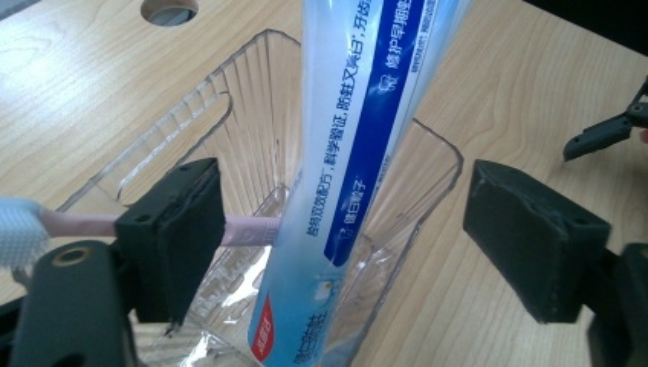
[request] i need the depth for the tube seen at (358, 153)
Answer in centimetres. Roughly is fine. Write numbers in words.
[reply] ten centimetres
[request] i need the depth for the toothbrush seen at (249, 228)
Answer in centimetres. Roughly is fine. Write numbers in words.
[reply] eleven centimetres
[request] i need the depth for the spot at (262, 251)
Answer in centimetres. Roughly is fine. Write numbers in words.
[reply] twenty centimetres
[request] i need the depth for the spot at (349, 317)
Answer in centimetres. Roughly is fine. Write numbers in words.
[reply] nineteen centimetres
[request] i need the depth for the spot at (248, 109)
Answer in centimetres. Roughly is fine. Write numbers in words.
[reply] seventeen centimetres
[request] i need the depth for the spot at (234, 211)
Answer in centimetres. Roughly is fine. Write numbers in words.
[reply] twenty-one centimetres
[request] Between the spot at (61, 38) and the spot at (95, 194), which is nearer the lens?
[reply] the spot at (95, 194)
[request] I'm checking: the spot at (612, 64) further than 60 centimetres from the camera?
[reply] no
